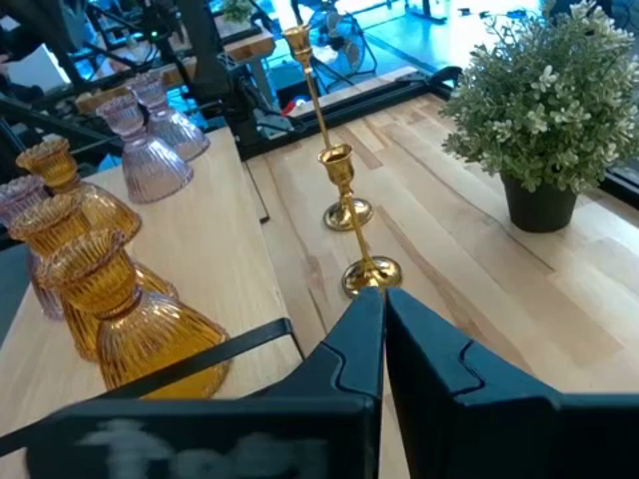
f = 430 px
From the viewpoint of this photo, the spot at [534, 221] is 45.2cm away.
Between the spot at [434, 20] and the spot at [381, 169], the object deeper in the scene is the spot at [434, 20].
The distance between the lens and the spot at [374, 367] is 6.6cm.
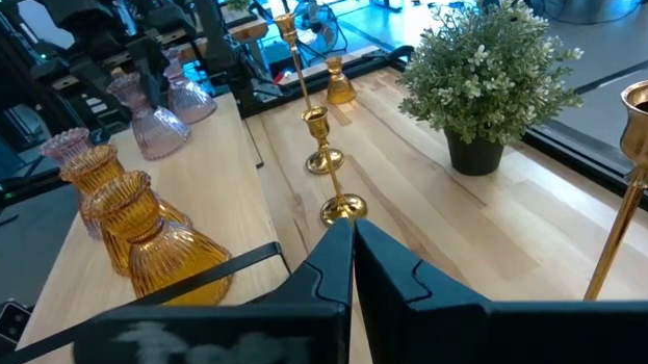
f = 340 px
From the viewpoint of this photo, the spot at [452, 63] is 37.1cm away.
Between the spot at [616, 102] and the spot at [405, 92], the object deeper in the scene is the spot at [616, 102].
The distance between the lens and the spot at [236, 29] is 158.7cm.
